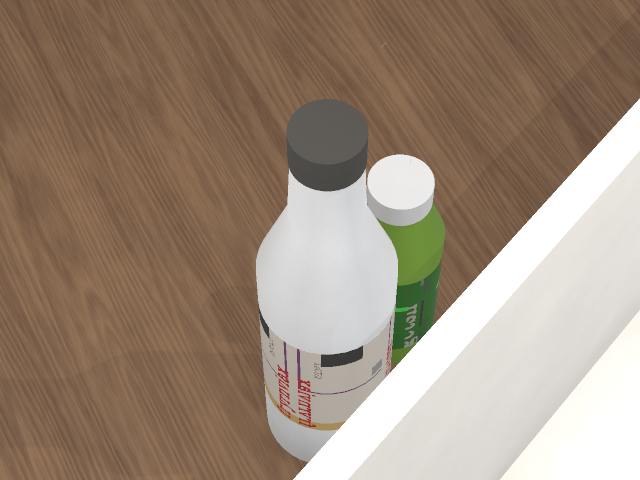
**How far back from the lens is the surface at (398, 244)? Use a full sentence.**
The distance from the camera to the surface at (398, 244) is 63.9 cm.

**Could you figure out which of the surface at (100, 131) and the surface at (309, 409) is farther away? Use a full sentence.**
Between the surface at (100, 131) and the surface at (309, 409), the object deeper in the scene is the surface at (100, 131).

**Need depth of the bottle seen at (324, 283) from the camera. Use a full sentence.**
In this image, the depth of the bottle seen at (324, 283) is roughly 56.4 cm.

